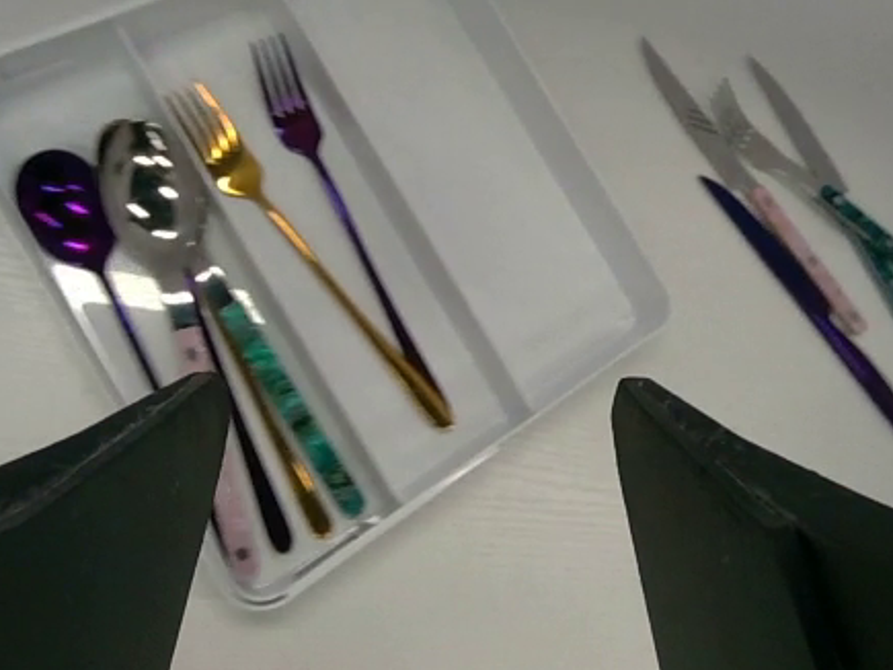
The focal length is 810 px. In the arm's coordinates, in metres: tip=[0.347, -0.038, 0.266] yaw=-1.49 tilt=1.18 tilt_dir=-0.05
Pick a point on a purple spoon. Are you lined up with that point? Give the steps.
Purple spoon: pixel (58, 200)
Where the gripper would land if lowered straight down: (271, 469)
Error right in the picture ≈ -0.104 m
Error up in the picture ≈ 0.112 m
Picture right, in the arm's axes = (cos(yaw), sin(yaw)) = (cos(-1.49), sin(-1.49)) = (0.081, -0.997)
Picture up, in the arm's axes = (-sin(yaw), cos(yaw)) = (0.997, 0.081)
Move = error right × picture right + error up × picture up = -0.104 × (0.081, -0.997) + 0.112 × (0.997, 0.081) = (0.103, 0.113) m
New position = tip + move = (0.347, -0.038) + (0.103, 0.113) = (0.450, 0.075) m
Length of the move = √(0.103² + 0.113²) = 0.153 m
Lined up (within 0.02 m)? 0.153 ≥ 0.02, so no
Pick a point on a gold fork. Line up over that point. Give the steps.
Gold fork: pixel (204, 122)
Where the gripper would land if lowered straight down: (271, 469)
Error right in the picture ≈ -0.045 m
Error up in the picture ≈ 0.169 m
Picture right, in the arm's axes = (cos(yaw), sin(yaw)) = (cos(-1.49), sin(-1.49)) = (0.081, -0.997)
Picture up, in the arm's axes = (-sin(yaw), cos(yaw)) = (0.997, 0.081)
Move = error right × picture right + error up × picture up = -0.045 × (0.081, -0.997) + 0.169 × (0.997, 0.081) = (0.165, 0.059) m
New position = tip + move = (0.347, -0.038) + (0.165, 0.059) = (0.512, 0.021) m
Length of the move = √(0.165² + 0.059²) = 0.175 m
Lined up to begin with (within 0.02 m)? 0.175 ≥ 0.02, so no
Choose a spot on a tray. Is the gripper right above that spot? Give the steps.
Tray: pixel (514, 272)
Where the gripper would land if lowered straight down: (271, 469)
Error right in the picture ≈ 0.123 m
Error up in the picture ≈ 0.109 m
Picture right, in the arm's axes = (cos(yaw), sin(yaw)) = (cos(-1.49), sin(-1.49)) = (0.081, -0.997)
Picture up, in the arm's axes = (-sin(yaw), cos(yaw)) = (0.997, 0.081)
Move = error right × picture right + error up × picture up = 0.123 × (0.081, -0.997) + 0.109 × (0.997, 0.081) = (0.119, -0.114) m
New position = tip + move = (0.347, -0.038) + (0.119, -0.114) = (0.466, -0.152) m
Length of the move = √(0.119² + (-0.114)²) = 0.165 m
Lined up (within 0.02 m)? 0.165 ≥ 0.02, so no
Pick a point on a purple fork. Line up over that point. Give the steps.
Purple fork: pixel (290, 112)
Where the gripper would land if lowered straight down: (271, 469)
Error right in the picture ≈ -0.004 m
Error up in the picture ≈ 0.181 m
Picture right, in the arm's axes = (cos(yaw), sin(yaw)) = (cos(-1.49), sin(-1.49)) = (0.081, -0.997)
Picture up, in the arm's axes = (-sin(yaw), cos(yaw)) = (0.997, 0.081)
Move = error right × picture right + error up × picture up = -0.004 × (0.081, -0.997) + 0.181 × (0.997, 0.081) = (0.180, 0.019) m
New position = tip + move = (0.347, -0.038) + (0.180, 0.019) = (0.527, -0.019) m
Length of the move = √(0.180² + 0.019²) = 0.181 m
Lined up to begin with (within 0.02 m)? 0.181 ≥ 0.02, so no
